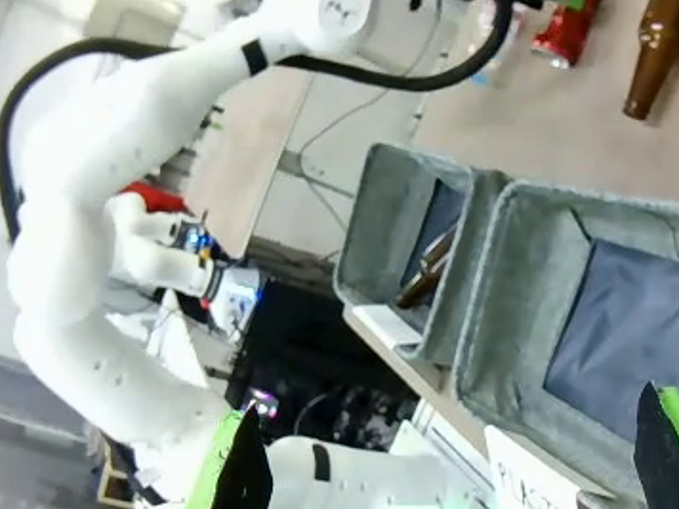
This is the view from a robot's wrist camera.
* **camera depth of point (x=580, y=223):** 0.64 m
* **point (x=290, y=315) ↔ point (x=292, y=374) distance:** 0.23 m
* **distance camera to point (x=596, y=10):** 0.76 m
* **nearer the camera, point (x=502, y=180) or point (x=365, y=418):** point (x=502, y=180)
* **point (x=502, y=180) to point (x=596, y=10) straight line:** 0.26 m
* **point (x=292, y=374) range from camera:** 2.13 m
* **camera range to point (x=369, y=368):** 2.18 m
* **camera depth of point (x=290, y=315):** 2.01 m
